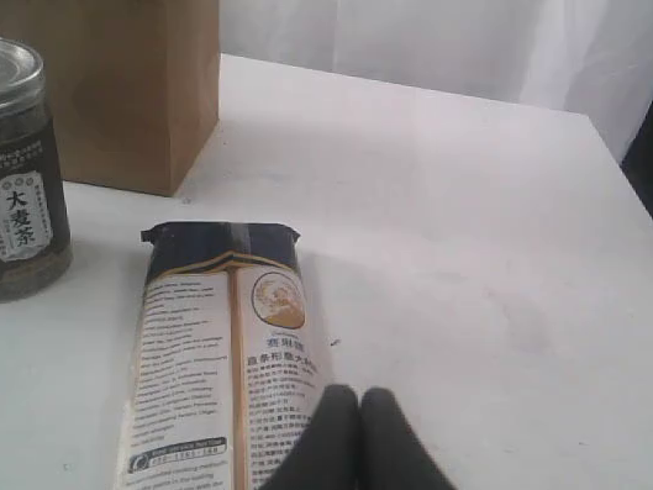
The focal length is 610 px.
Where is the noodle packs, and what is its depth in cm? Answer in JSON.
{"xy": [220, 372], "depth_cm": 29.0}
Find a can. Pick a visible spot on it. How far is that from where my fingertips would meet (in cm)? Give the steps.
Where the fingertips would meet: pixel (357, 431), depth: about 12.0 cm
Can: pixel (15, 167), depth: about 30.1 cm
Forward = object depth - fingertip depth = 30.1 - 12.0 = 18.1 cm
Right of the fingertips: about -16.8 cm
Down from the fingertips: about -8.2 cm
Distance = sqrt(forward^2 + right^2 + down^2) = sqrt(18.1^2 + (-16.8)^2 + (-8.2)^2) = 26.0 cm
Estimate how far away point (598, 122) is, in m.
0.803
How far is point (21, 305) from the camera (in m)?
0.337
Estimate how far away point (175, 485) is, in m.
0.246
